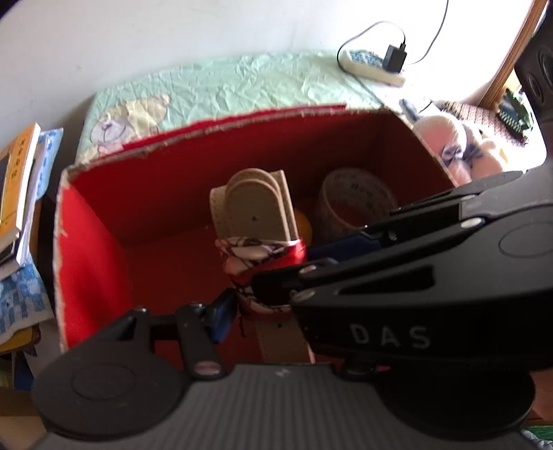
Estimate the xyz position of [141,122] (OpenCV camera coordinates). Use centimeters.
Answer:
(-22.4, -16.9, 33.4)

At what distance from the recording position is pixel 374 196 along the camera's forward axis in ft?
0.863

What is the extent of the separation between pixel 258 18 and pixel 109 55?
1.025 ft

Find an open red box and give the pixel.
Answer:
(93, 249)

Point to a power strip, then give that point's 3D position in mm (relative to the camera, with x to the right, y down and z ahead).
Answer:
[373, 68], at (201, -371, 483)

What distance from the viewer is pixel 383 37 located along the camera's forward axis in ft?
1.746

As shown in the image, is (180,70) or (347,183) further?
(180,70)

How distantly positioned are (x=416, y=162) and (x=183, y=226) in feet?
0.774

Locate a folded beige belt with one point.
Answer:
[257,211]

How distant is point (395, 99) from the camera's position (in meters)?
0.476

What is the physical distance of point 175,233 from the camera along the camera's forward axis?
0.246 metres

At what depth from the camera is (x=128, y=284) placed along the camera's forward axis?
0.215 metres

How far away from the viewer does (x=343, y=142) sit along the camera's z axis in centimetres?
23.6

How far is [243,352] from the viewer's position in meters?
0.205

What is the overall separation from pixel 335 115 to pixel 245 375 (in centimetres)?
20.8

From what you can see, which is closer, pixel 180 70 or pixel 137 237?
pixel 137 237

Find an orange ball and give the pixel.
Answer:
(304, 225)

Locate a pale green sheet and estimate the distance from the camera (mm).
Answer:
(241, 82), 415 mm

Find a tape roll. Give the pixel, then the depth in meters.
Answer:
(352,204), 0.277 meters

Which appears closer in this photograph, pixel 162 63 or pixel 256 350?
pixel 256 350

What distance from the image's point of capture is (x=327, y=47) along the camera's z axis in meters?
0.525

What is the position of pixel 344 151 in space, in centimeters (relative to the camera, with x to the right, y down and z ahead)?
(5.9, -7.9, 24.8)

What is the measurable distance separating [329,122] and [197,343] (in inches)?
7.87
